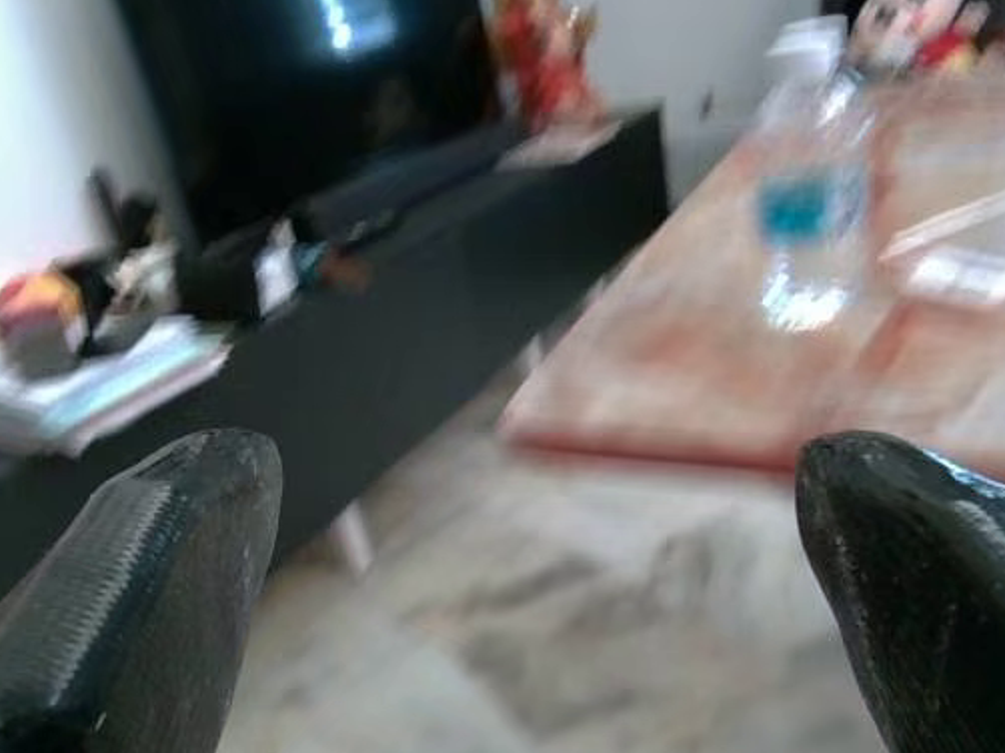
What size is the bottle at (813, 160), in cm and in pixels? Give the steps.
Actual size ≈ 14.9 cm
Edge pixels: (813, 21), (813, 329)
Size in the image = 329 - 21 = 308 px
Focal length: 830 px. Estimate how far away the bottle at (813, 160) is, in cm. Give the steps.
Distance from the camera = focal length · actual size / size in the image = 830 · 14.9 / 308 = 40.2 cm
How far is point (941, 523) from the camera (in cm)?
7.2
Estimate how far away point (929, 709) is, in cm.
7.3
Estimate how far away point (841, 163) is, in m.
0.400
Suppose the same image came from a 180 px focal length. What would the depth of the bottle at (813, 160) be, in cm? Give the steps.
Distance from the camera = focal length · actual size / size in the image = 180 · 14.9 / 308 = 8.7 cm
